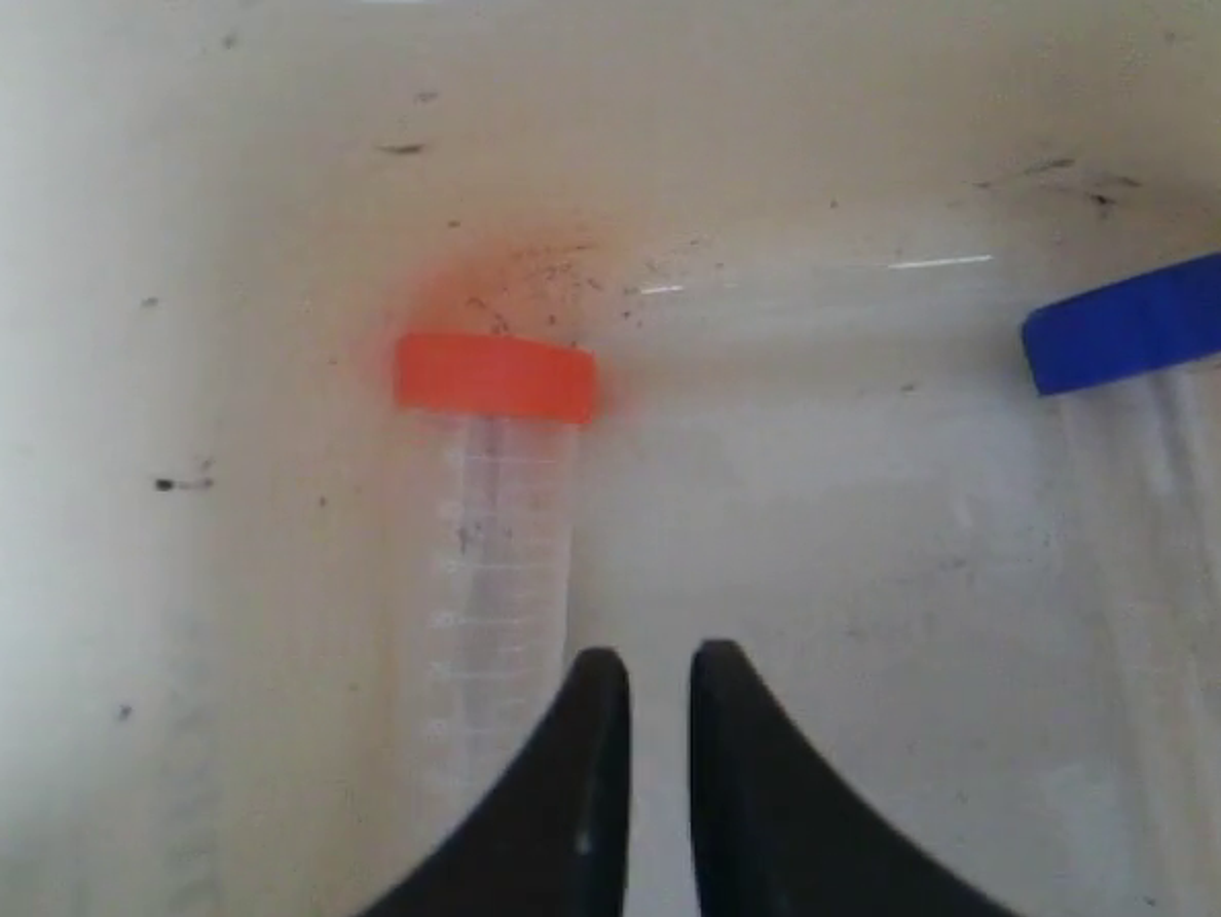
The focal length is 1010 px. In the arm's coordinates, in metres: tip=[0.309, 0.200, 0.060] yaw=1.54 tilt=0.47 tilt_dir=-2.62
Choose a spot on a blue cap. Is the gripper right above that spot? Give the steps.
Blue cap: at (1217, 303)
Going straight down, the gripper lands at: (729, 645)
Offset right in the image ~ 0.069 m
Offset up in the image ~ 0.053 m
Image right, in the arm's axes = (cos(yaw), sin(yaw)) = (cos(1.54), sin(1.54)) = (0.031, 1.000)
Image up, in the arm's axes = (-sin(yaw), cos(yaw)) = (-1.000, 0.031)
Move = offset right * image right + offset up * image up = 0.069 * (0.031, 1.000) + 0.053 * (-1.000, 0.031) = (-0.051, 0.071) m
New position = tip + move = (0.309, 0.200) + (-0.051, 0.071) = (0.258, 0.271) m
Length of the move = sqrt((-0.051)**2 + 0.071**2) = 0.087 m
Lined up (within 0.02 m)? 0.087 >= 0.02, so no
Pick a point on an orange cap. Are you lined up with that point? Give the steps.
Orange cap: at (445, 371)
Going straight down, the gripper lands at: (729, 645)
Offset right in the image ~ -0.044 m
Offset up in the image ~ 0.046 m
Image right, in the arm's axes = (cos(yaw), sin(yaw)) = (cos(1.54), sin(1.54)) = (0.031, 1.000)
Image up, in the arm's axes = (-sin(yaw), cos(yaw)) = (-1.000, 0.031)
Move = offset right * image right + offset up * image up = -0.044 * (0.031, 1.000) + 0.046 * (-1.000, 0.031) = (-0.047, -0.043) m
New position = tip + move = (0.309, 0.200) + (-0.047, -0.043) = (0.262, 0.157) m
Length of the move = sqrt((-0.047)**2 + (-0.043)**2) = 0.064 m
Lined up (within 0.02 m)? 0.064 >= 0.02, so no
